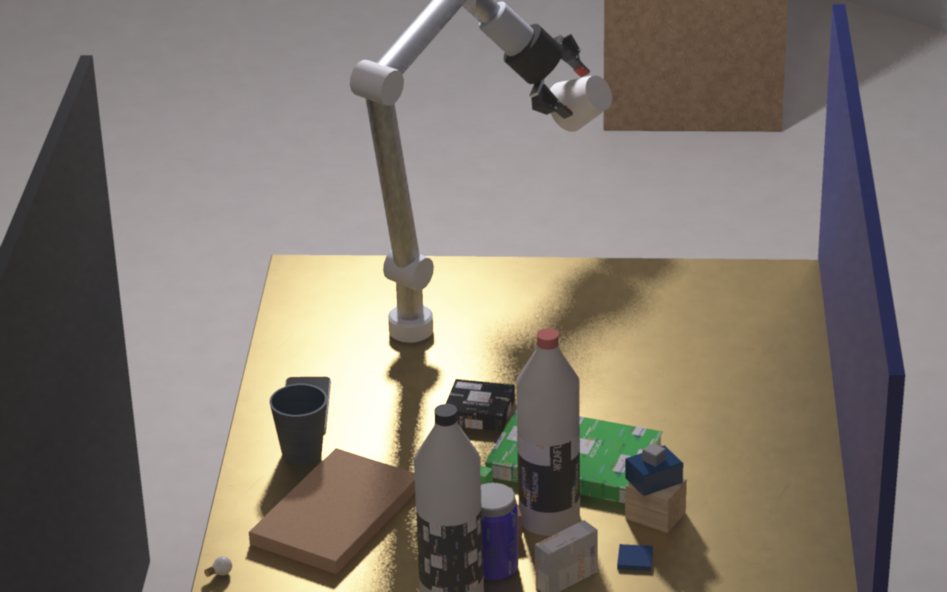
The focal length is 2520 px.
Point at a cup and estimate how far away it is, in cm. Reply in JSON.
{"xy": [300, 422], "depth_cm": 367.1}
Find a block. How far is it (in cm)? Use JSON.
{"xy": [653, 475], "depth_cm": 353.1}
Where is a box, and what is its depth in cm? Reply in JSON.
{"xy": [482, 403], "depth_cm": 380.4}
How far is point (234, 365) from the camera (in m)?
5.173
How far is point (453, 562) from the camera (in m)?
3.368
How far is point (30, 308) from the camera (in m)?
3.668
